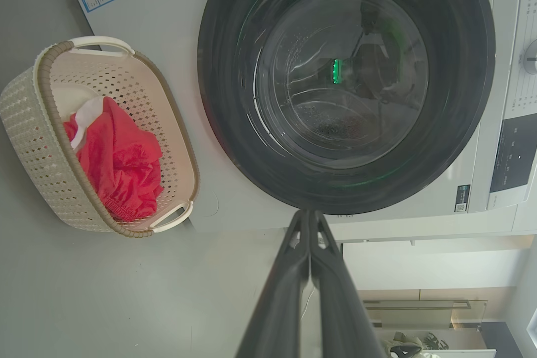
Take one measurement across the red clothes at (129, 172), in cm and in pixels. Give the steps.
Actual span ≈ 17.7 cm
Endpoints: (98, 116), (153, 214)
Span in pixels = √((153 − 98)² + (214 − 116)²) = 112 px
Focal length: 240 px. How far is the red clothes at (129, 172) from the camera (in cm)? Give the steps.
Distance from the camera = focal length × actual span ÷ span in pixels = 240 × 17.7 ÷ 112 = 37.9 cm
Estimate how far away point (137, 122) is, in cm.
42.8
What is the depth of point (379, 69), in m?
0.389
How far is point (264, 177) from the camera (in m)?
0.440
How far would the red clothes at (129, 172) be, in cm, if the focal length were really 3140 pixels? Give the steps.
Distance from the camera = focal length × actual span ÷ span in pixels = 3140 × 17.7 ÷ 112 = 496.2 cm
